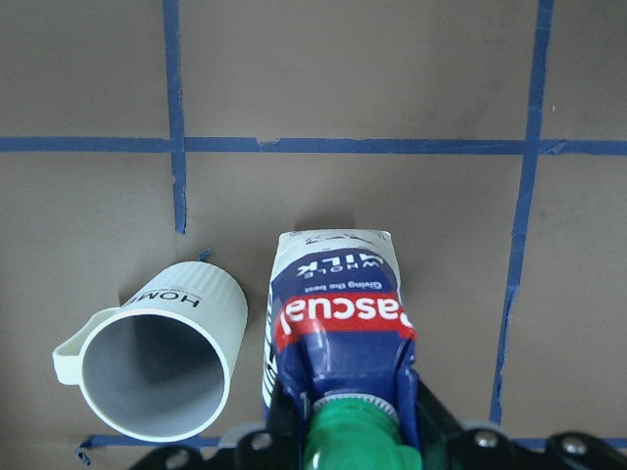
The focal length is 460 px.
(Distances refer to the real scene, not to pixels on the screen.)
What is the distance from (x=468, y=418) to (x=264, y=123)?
279mm

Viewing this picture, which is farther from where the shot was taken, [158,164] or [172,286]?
[158,164]

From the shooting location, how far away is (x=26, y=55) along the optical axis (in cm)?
29.9

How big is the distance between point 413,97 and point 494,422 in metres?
0.262

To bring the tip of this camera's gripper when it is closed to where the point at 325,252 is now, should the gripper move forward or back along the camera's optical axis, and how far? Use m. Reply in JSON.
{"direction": "forward", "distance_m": 0.038}

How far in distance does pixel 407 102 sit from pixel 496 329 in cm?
18.2

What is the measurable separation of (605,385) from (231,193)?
327 mm

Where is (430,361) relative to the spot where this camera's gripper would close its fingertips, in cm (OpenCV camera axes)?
(7.7, 4.0, 19.2)

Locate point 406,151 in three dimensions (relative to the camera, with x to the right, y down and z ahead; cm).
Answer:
(6.2, -5.8, 31.4)

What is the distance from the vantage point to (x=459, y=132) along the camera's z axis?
0.311 m

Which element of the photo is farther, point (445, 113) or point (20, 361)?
point (20, 361)

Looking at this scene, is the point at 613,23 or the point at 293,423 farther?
the point at 613,23

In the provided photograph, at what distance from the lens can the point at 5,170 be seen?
1.040 feet

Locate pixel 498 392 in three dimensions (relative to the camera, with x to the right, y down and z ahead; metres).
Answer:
(0.144, 0.124, 0.360)

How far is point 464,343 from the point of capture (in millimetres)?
349

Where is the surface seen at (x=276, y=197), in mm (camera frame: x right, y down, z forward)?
(-27, -27, 322)

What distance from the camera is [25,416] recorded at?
365 millimetres

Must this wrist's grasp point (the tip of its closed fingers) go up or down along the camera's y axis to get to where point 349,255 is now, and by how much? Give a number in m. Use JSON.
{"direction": "up", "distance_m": 0.049}

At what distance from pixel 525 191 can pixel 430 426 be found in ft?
0.811

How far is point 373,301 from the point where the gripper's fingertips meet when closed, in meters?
0.035

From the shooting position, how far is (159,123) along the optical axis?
30.9 centimetres

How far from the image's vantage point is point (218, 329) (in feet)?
0.865

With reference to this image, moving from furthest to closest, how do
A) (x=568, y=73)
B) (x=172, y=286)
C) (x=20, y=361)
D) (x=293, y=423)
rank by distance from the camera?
1. (x=20, y=361)
2. (x=568, y=73)
3. (x=172, y=286)
4. (x=293, y=423)

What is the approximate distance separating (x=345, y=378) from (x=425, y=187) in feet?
0.669

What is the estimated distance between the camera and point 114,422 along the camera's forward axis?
257 mm

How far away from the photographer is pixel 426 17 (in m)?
0.293

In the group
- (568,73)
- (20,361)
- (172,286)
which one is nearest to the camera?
(172,286)
